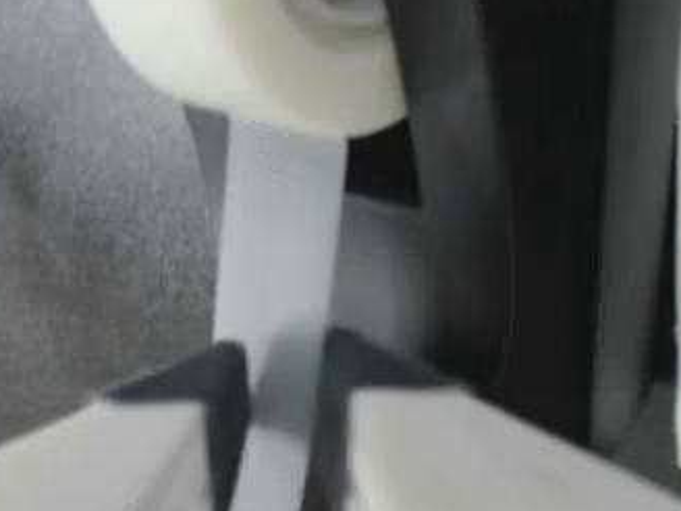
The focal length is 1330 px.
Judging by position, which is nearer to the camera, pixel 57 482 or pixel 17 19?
pixel 57 482

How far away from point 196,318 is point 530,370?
0.371 feet

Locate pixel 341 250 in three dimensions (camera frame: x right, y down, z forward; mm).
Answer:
(0, -1, 169)

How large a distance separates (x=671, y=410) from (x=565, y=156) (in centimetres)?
5.6

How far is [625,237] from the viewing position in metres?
0.171

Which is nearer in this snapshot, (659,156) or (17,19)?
(659,156)

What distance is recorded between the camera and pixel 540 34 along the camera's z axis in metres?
0.145

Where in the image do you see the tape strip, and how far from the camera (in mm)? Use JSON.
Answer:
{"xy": [283, 231], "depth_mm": 152}

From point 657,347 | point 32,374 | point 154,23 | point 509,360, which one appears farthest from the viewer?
point 32,374

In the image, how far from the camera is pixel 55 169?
277 millimetres

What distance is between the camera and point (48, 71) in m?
0.265

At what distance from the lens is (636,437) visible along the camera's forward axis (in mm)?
200

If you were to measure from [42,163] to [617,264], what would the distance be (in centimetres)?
14.8

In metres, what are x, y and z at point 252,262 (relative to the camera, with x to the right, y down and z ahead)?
(-0.010, 0.001, 0.155)

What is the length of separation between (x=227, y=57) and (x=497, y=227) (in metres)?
0.037

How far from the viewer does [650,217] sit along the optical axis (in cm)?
17.5

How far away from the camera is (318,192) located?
0.488 ft

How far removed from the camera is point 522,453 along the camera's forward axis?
0.285 feet
